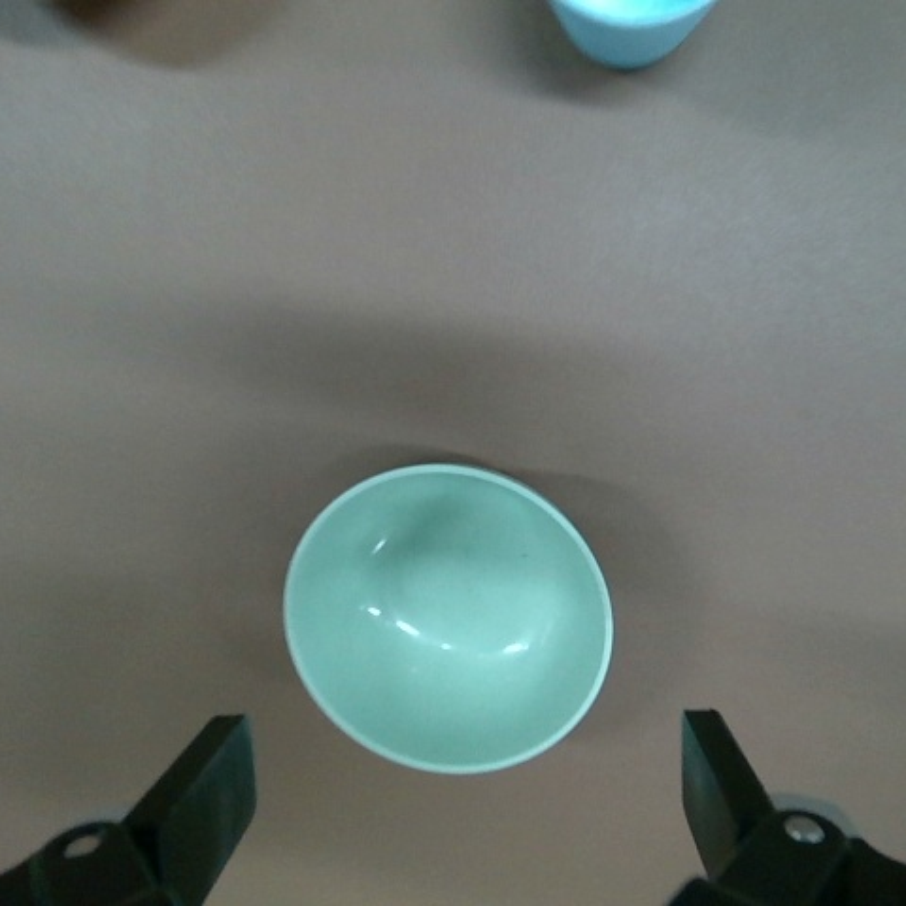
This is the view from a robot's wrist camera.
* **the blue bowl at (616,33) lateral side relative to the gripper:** Right.
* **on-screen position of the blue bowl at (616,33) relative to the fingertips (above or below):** Above.
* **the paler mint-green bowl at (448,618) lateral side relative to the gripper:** Left.
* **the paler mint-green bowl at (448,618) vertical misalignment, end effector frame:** 3.8 cm down.
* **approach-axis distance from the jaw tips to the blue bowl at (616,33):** 9.5 cm.
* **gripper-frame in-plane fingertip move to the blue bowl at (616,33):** 4.4 cm right, then 18.8 cm up.
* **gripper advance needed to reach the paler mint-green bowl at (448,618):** 17.8 cm.
